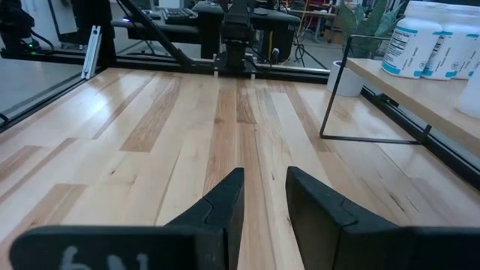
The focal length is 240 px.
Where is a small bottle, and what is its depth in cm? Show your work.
Position in the image: (414, 40)
Edge pixels: (395, 30), (433, 47)
Span in pixels = sqrt((433 - 395)^2 + (47 - 30)^2) = 42 px
True span ≈ 4.7 cm
Distance = focal length * true span / span in pixels = 240 * 4.7 / 42 = 26.9 cm
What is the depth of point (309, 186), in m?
0.083
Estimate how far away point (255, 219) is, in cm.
27.8
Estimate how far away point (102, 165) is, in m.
0.331
